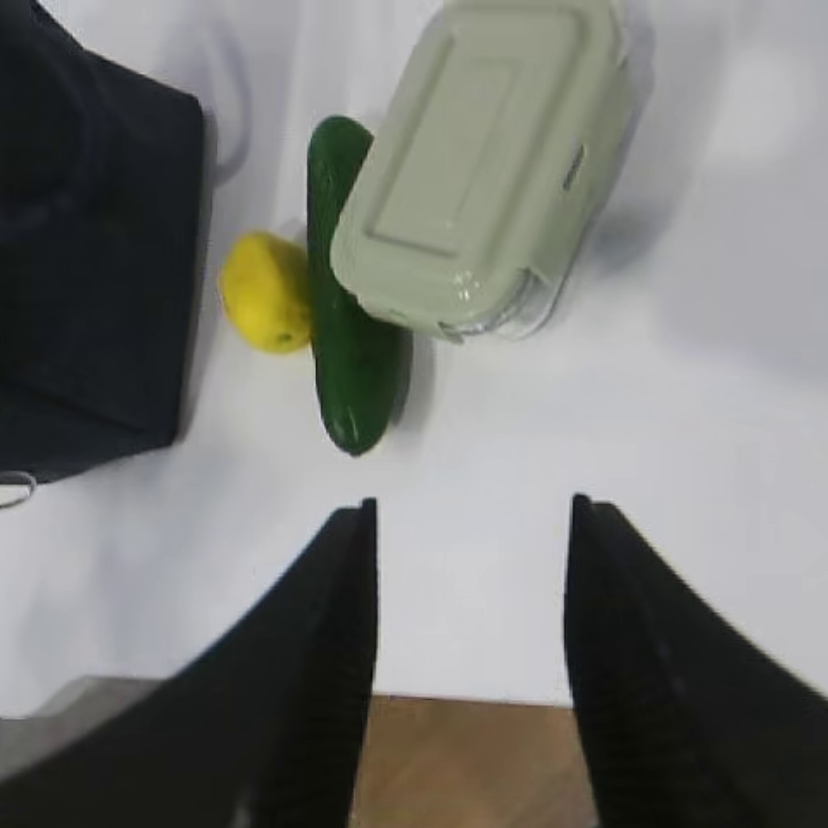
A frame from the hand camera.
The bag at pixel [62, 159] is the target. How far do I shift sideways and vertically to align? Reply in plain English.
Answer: Needs 19.0 centimetres left and 0.0 centimetres up to point at the bag at pixel [62, 159].
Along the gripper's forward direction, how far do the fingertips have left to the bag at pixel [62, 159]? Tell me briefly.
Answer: About 32.9 centimetres along the axis.
